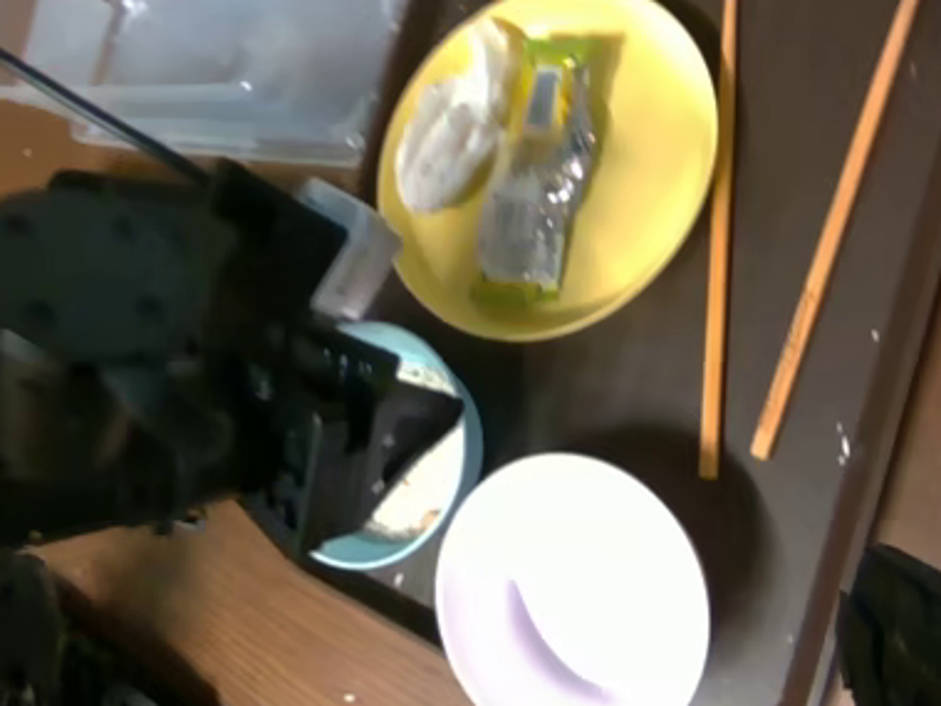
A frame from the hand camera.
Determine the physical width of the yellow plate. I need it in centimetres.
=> Approx. 18.6 cm
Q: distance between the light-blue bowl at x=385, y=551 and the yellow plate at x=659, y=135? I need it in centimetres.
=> Approx. 24.3 cm
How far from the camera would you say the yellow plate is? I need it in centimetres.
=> Approx. 37.7 cm
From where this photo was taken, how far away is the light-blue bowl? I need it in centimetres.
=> Approx. 40.5 cm
